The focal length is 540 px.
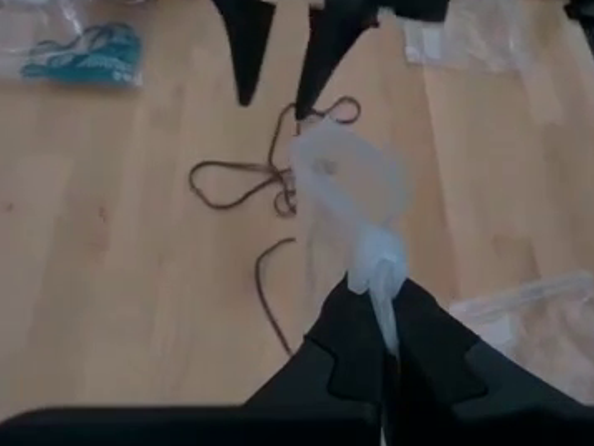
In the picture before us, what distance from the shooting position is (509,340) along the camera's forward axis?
0.460m

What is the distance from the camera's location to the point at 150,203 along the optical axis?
0.473 meters

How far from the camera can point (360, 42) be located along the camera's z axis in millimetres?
611

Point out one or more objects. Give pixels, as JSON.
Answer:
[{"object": "clear crinkly plastic bag", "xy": [348, 192]}]

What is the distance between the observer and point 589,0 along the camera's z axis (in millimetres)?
724

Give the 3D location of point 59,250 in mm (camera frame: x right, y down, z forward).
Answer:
(-188, 21, 442)

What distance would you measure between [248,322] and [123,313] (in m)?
0.095

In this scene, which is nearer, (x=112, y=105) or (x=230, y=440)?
(x=230, y=440)

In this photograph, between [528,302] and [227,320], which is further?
[528,302]

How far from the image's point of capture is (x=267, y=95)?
551 mm

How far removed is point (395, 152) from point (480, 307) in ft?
0.570

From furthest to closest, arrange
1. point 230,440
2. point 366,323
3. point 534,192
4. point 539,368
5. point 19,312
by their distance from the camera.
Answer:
point 534,192 → point 539,368 → point 19,312 → point 366,323 → point 230,440

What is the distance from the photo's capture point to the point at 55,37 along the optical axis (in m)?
0.543

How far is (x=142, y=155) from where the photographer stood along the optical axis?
495mm

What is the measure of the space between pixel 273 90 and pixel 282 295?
0.736ft

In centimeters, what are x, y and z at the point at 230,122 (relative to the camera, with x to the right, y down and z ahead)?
(-6.4, -9.8, 52.7)

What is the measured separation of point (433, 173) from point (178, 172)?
0.812ft

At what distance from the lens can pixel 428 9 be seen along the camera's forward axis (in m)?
0.289
